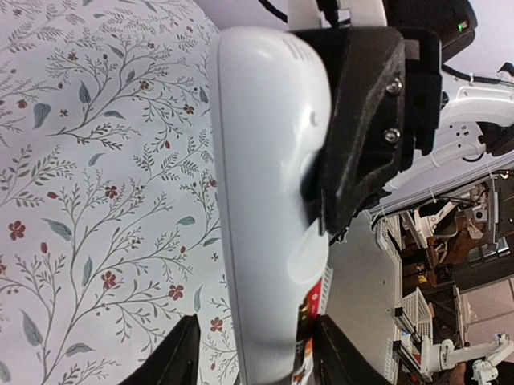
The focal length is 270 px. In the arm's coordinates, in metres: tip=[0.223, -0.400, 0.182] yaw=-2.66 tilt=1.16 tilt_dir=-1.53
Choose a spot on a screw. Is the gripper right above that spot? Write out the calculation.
Screw: at (391, 134)
Where the gripper would land: (255, 329)
Error right in the picture ≈ 0.016 m
Error up in the picture ≈ 0.068 m
Picture right, in the arm's axes = (cos(yaw), sin(yaw)) = (cos(-2.66), sin(-2.66)) = (-0.886, -0.463)
Picture up, in the arm's axes = (-sin(yaw), cos(yaw)) = (0.463, -0.886)
Move = error right × picture right + error up × picture up = 0.016 × (-0.886, -0.463) + 0.068 × (0.463, -0.886) = (0.017, -0.068) m
Goal = tip + move = (0.223, -0.400) + (0.017, -0.068) = (0.240, -0.468) m
Distance to move = √(0.017² + (-0.068)²) = 0.070 m
Lined up (within 0.02 m)? 0.070 ≥ 0.02, so no
